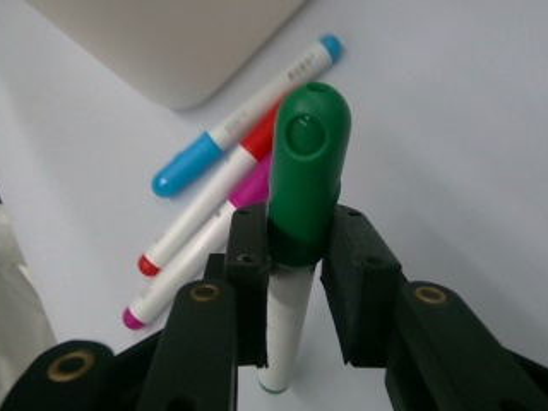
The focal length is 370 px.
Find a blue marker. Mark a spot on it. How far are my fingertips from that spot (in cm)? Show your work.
Where the fingertips would meet: at (287, 227), depth ≈ 11.2 cm
Blue marker: at (216, 141), depth ≈ 21.6 cm
Forward = object depth − fingertip depth = 21.6 − 11.2 = 10.4 cm
Right of the fingertips ≈ -3.3 cm
Down from the fingertips ≈ -4.4 cm
Total distance = √(forward² + right² + down²) = √(10.4² + (-3.3)² + (-4.4)²) = 11.8 cm
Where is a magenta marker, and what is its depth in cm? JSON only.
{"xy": [148, 303], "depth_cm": 20.2}
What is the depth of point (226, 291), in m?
0.071
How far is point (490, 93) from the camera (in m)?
0.179
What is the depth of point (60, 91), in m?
0.299
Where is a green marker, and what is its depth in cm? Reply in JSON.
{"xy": [312, 117], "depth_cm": 7.5}
